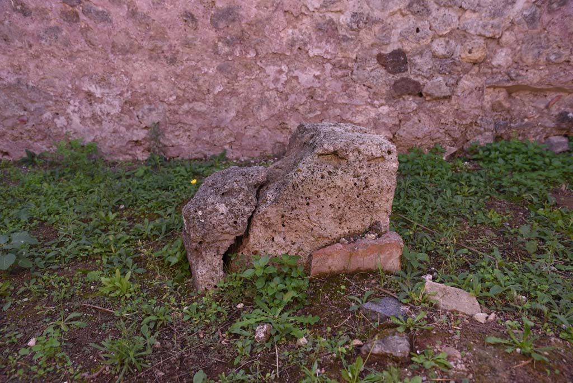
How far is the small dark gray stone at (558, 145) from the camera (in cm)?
425.0
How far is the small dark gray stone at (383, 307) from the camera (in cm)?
213.5
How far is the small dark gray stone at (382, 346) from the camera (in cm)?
189.6
